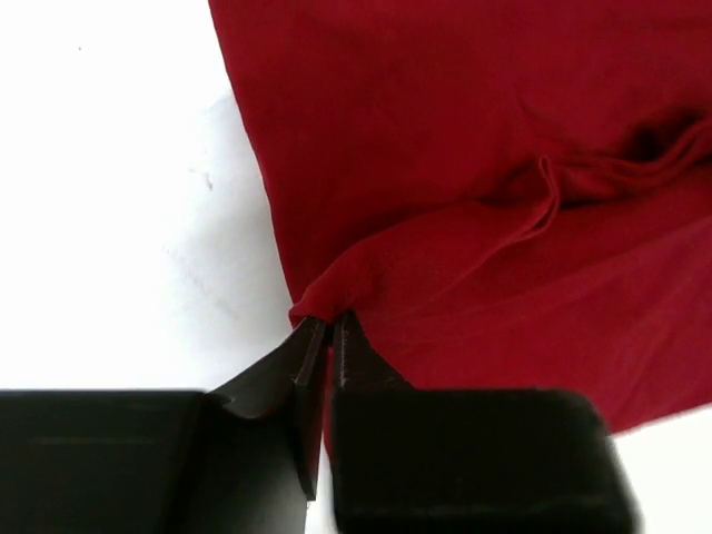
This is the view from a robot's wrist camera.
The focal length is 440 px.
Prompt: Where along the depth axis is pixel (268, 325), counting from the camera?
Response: The depth is 20.7 centimeters.

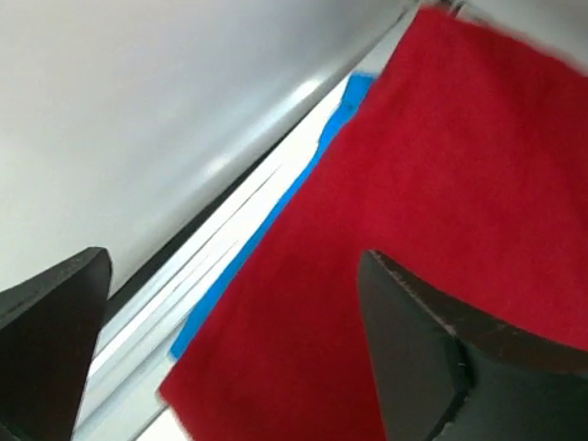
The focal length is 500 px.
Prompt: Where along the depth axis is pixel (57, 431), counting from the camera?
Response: The depth is 11.1 centimeters.

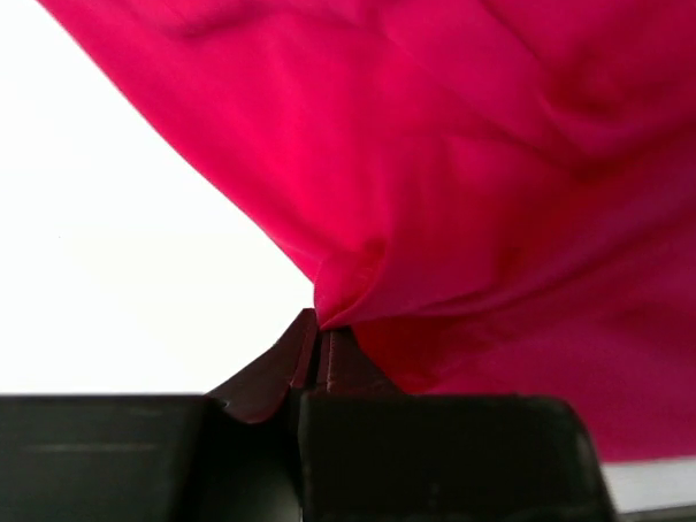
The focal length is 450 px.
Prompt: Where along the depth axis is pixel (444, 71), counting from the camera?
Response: The depth is 13.4 centimeters.

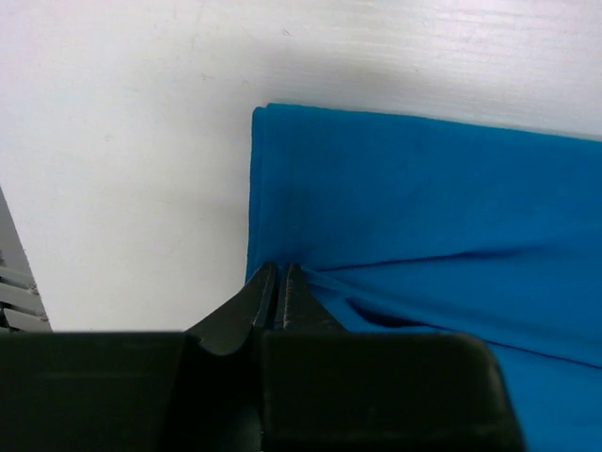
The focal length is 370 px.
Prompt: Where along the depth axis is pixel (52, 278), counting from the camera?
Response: The depth is 24.6 centimeters.

